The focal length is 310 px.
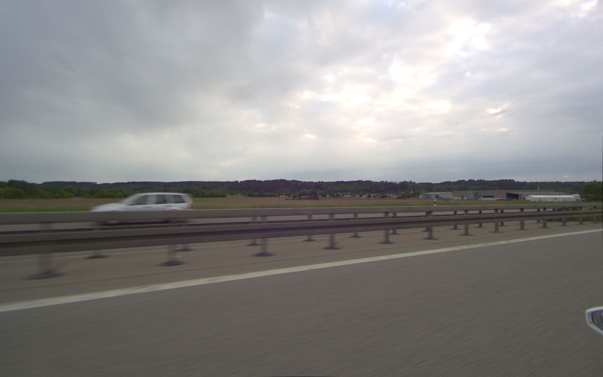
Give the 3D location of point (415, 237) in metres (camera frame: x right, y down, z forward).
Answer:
(3.76, 1.50, 10.43)

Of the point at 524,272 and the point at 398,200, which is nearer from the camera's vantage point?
the point at 524,272

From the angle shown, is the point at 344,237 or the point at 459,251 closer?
the point at 459,251

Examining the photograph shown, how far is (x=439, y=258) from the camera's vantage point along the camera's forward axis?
677 cm

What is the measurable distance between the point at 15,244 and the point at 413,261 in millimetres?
6947

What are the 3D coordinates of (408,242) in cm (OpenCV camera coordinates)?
(301, 143, 892)

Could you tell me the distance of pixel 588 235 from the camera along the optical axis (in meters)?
10.9

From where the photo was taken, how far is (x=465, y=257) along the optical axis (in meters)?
7.01

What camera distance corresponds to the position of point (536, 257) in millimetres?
7122

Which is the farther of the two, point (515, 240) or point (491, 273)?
point (515, 240)

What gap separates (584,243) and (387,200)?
2350 cm

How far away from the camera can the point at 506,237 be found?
9925 mm

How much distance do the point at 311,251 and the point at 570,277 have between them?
4886 millimetres

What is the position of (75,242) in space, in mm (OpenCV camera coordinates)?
(-3777, 827, 5112)

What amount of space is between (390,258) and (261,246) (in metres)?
3.56

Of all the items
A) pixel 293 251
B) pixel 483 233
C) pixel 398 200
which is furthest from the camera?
pixel 398 200

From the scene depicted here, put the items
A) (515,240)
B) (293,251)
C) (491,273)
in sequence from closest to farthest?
(491,273) < (293,251) < (515,240)

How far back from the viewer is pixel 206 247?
844 centimetres

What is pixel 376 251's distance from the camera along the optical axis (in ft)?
24.4

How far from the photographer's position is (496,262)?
257 inches

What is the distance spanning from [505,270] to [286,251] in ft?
14.9

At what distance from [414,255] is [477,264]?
4.09 feet

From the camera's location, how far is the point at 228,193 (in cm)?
1672
